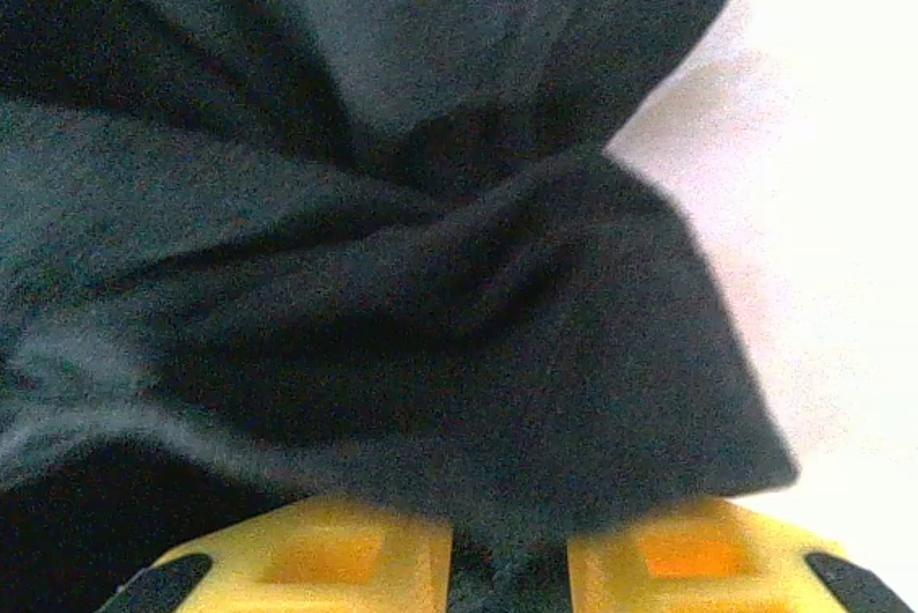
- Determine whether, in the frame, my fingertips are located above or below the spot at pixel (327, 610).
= above
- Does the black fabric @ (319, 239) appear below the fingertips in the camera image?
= no
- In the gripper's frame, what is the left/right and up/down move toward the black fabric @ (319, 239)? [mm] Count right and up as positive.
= -28, 32
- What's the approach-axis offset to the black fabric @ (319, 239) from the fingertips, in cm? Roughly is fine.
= 2
